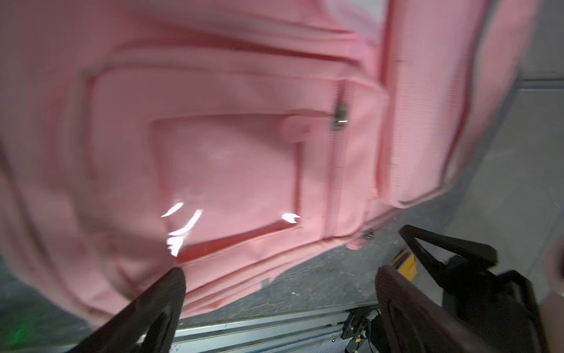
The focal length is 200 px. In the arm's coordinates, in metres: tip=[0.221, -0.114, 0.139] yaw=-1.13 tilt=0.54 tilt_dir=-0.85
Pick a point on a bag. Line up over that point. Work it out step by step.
Bag: pixel (222, 134)
Going straight down, the gripper lands at: (253, 242)
Error right in the image ≈ -0.013 m
Error up in the image ≈ 0.062 m
Image right, in the arm's axes = (cos(yaw), sin(yaw)) = (cos(-1.13), sin(-1.13)) = (0.427, -0.904)
Image up, in the arm's axes = (-sin(yaw), cos(yaw)) = (0.904, 0.427)
Move = error right × image right + error up × image up = -0.013 × (0.427, -0.904) + 0.062 × (0.904, 0.427) = (0.050, 0.038) m
New position = tip + move = (0.221, -0.114) + (0.050, 0.038) = (0.271, -0.076) m
Distance to move = √(0.050² + 0.038²) = 0.063 m
Lined up before moving (within 0.02 m)? 0.063 ≥ 0.02, so no
